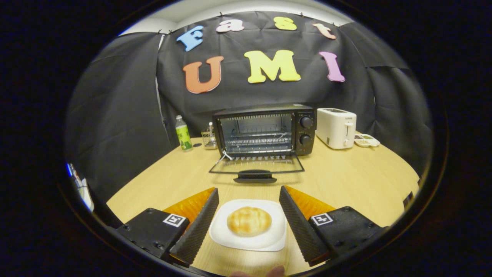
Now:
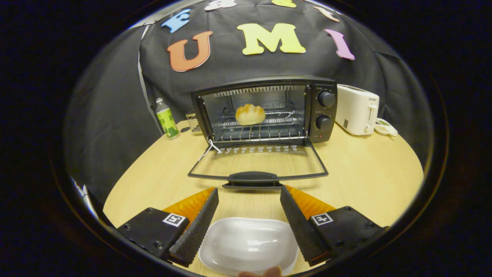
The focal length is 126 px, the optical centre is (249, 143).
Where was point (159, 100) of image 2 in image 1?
[179, 117]
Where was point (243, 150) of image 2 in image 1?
[247, 159]
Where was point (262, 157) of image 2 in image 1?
[261, 164]
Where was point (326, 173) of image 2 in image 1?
[303, 170]
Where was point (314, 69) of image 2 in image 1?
[307, 94]
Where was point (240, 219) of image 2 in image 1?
[245, 200]
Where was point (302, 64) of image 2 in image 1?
[297, 90]
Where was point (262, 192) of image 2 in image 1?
[261, 185]
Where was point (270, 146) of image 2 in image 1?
[266, 156]
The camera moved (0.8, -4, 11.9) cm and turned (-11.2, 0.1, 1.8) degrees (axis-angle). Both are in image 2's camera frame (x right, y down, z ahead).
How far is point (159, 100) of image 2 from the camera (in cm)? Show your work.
Same point in image 1: (179, 117)
Lens distortion: too large to triangulate
Depth ≈ 37.9 cm
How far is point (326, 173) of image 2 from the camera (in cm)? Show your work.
Same point in image 1: (303, 170)
Lens distortion: too large to triangulate
Depth ≈ 16.9 cm
